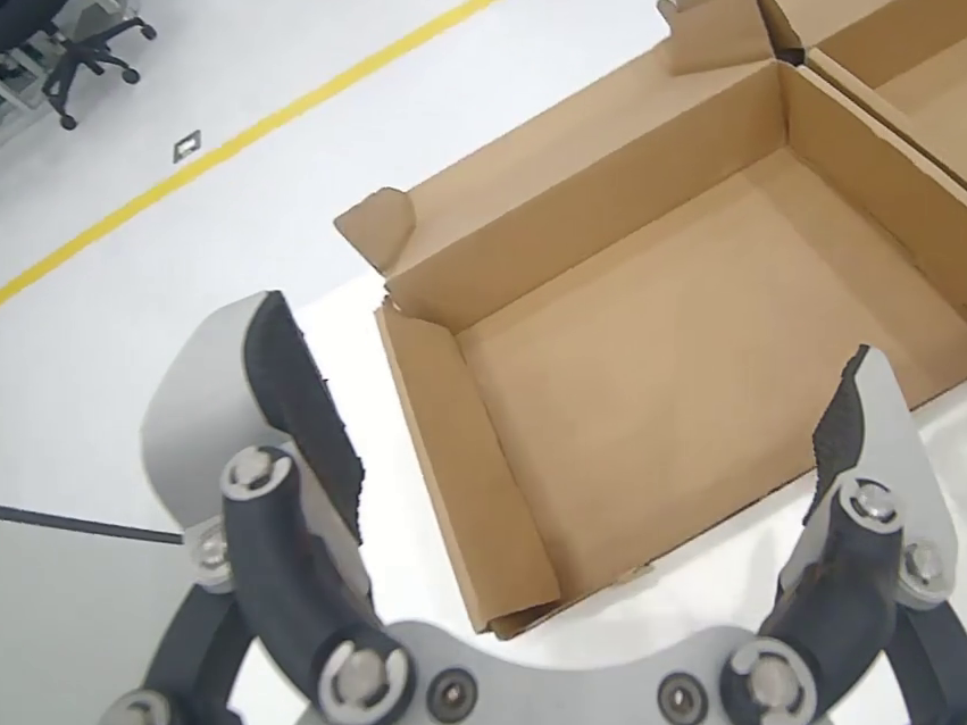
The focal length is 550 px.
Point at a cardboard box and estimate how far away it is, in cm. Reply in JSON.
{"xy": [623, 317], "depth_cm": 37.8}
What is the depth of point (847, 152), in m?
0.343
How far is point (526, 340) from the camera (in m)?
0.391
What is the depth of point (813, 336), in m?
0.332
